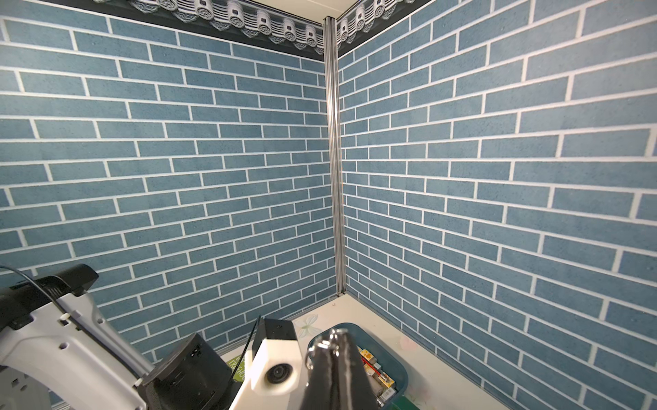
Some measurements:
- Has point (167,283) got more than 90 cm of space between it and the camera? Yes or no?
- no
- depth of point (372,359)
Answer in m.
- Point (372,359) sits about 0.608 m away.
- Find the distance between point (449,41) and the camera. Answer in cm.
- Depth: 49.4 cm.
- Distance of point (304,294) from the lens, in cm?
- The camera is 91.6 cm from point (304,294).
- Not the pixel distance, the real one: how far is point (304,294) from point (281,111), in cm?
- Approximately 63.6 cm.
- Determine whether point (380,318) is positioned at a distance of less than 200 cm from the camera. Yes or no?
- yes
